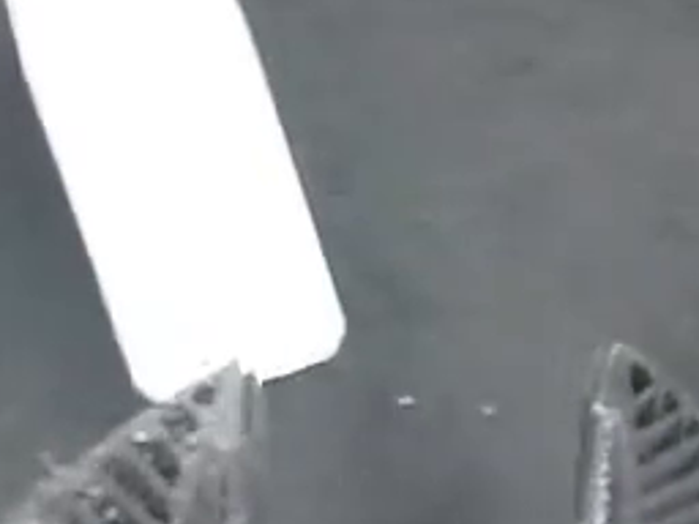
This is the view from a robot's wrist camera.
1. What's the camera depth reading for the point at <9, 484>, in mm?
Roughly 151mm from the viewpoint.
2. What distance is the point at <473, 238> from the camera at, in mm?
Its depth is about 154mm.
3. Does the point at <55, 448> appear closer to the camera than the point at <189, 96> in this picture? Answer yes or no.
No
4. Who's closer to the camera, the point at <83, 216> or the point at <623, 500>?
the point at <623, 500>
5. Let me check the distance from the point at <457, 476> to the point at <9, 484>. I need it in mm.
55mm
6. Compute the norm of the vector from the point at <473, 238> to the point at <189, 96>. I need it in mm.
It comes to 43mm.
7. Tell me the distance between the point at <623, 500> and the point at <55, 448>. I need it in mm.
Close to 75mm.
